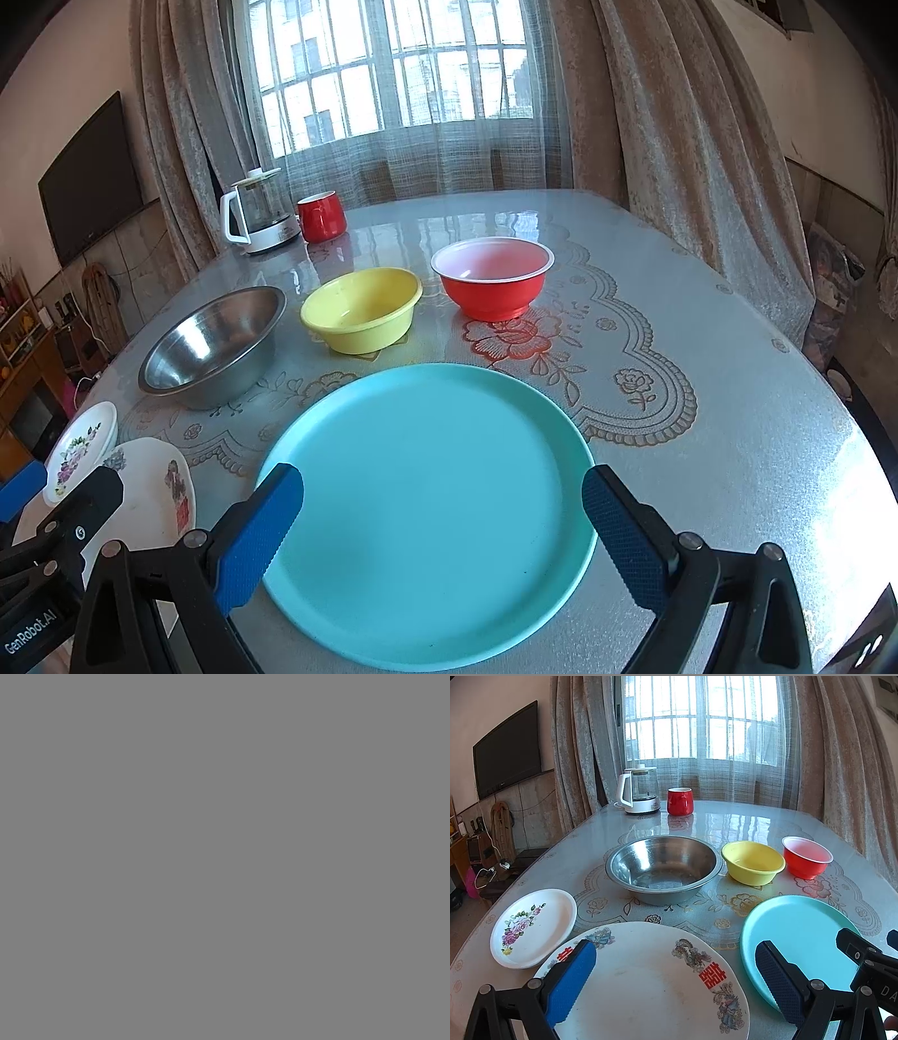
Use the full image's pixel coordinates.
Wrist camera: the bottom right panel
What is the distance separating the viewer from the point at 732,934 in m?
0.232

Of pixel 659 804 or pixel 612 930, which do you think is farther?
pixel 659 804

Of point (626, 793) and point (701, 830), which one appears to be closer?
point (701, 830)

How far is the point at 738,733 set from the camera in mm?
938

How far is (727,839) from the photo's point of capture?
494 millimetres

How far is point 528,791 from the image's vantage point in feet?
3.988

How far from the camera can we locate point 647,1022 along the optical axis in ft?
0.432

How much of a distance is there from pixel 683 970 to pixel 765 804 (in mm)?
1131

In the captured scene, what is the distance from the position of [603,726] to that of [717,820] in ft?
2.790

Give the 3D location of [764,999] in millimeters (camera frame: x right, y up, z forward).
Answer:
(93, -139, 150)

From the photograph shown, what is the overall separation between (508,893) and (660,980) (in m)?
0.377

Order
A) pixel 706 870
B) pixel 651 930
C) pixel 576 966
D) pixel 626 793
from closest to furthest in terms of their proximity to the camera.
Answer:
pixel 576 966 < pixel 651 930 < pixel 706 870 < pixel 626 793

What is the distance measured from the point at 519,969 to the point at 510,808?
68.47 inches

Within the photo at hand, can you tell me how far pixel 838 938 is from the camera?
0.378 feet

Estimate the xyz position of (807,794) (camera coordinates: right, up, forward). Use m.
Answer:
(0.719, 0.372, 0.878)

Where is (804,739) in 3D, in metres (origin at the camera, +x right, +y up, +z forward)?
(0.665, 0.649, 0.744)

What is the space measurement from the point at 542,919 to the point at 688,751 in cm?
118.5

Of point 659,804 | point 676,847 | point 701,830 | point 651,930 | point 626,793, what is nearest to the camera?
point 651,930

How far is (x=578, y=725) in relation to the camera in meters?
0.827

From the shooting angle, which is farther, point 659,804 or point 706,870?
point 659,804

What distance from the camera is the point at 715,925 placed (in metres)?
0.248

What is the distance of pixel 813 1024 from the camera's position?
0.036 meters

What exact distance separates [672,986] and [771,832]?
0.524 meters
